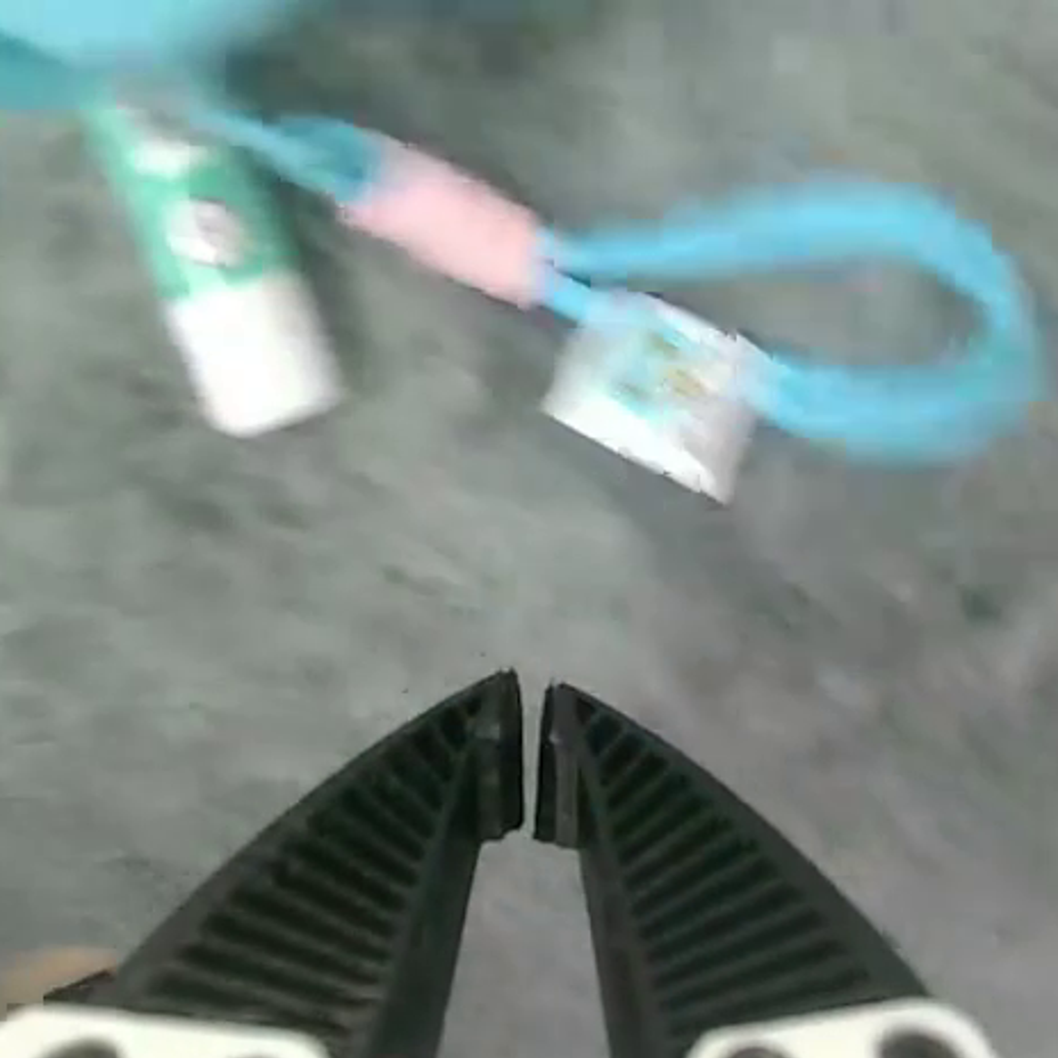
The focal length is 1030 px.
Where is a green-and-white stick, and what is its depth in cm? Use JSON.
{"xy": [229, 299], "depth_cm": 15.6}
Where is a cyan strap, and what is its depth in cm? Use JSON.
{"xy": [888, 343], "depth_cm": 18.9}
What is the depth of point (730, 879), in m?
0.10
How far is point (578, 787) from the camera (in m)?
0.12
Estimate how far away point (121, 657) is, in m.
0.18
